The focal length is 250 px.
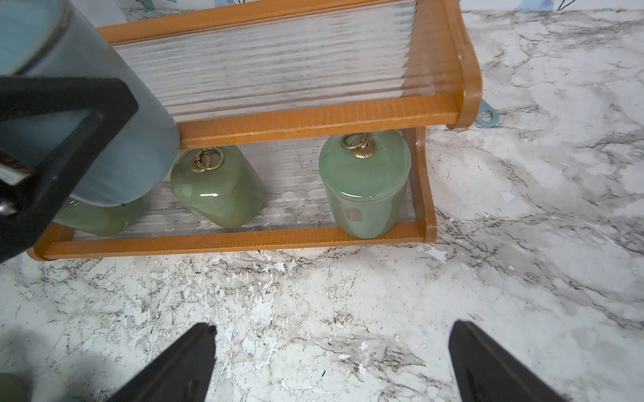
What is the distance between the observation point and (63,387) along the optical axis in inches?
11.25

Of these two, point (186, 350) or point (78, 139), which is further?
point (78, 139)

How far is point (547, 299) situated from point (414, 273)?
127 millimetres

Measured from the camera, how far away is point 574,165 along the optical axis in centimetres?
29.0

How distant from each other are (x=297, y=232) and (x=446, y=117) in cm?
18.6

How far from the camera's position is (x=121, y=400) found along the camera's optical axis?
0.06 meters

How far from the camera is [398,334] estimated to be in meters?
0.26

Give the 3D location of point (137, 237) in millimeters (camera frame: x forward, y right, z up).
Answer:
(333, -240, -44)

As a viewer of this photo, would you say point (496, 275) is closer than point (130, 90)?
No

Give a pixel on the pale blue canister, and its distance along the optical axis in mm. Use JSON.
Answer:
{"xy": [131, 155], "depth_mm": 143}

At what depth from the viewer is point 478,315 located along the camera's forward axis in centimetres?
25.1

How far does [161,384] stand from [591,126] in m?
0.46

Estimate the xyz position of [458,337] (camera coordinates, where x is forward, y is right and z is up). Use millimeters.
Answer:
(91, 49, -46)

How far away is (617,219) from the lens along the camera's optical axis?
26.3 centimetres

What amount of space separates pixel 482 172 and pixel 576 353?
18.3 centimetres

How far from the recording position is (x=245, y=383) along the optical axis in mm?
261

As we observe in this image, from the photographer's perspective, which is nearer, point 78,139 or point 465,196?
point 78,139

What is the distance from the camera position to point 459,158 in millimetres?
314
